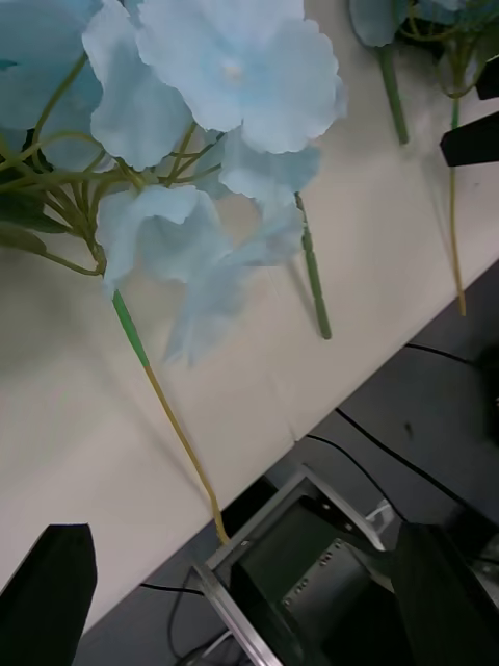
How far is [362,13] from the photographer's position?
225mm

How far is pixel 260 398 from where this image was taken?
24.7 cm

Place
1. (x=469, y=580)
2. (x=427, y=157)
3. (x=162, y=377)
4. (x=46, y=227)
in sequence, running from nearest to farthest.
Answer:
(x=469, y=580), (x=46, y=227), (x=162, y=377), (x=427, y=157)

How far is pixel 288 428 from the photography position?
0.266 m

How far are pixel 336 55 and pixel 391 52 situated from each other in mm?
45

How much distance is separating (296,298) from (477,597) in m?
0.180

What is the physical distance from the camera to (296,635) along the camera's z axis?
1.210 feet

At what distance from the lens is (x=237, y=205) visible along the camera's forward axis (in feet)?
0.695

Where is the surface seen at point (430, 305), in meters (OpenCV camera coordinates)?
(0.146, -0.022, 0.323)

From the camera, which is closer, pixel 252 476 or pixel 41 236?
pixel 41 236

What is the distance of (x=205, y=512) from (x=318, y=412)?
3.84 inches

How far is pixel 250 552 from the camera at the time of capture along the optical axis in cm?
47.9

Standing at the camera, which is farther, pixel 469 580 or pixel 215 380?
pixel 215 380

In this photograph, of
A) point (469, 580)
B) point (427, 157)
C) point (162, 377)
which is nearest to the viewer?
point (469, 580)

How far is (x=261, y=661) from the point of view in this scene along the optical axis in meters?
0.417

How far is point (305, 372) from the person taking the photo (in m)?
0.263

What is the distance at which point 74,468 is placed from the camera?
194mm

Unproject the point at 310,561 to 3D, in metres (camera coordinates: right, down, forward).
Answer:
(0.064, 0.233, 0.413)

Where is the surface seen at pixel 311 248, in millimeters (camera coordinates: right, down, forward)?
(38, -50, 241)

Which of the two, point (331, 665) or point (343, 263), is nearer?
point (343, 263)

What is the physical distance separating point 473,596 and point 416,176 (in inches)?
10.48

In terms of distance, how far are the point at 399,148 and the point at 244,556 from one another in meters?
0.452

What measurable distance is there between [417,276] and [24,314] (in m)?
0.262
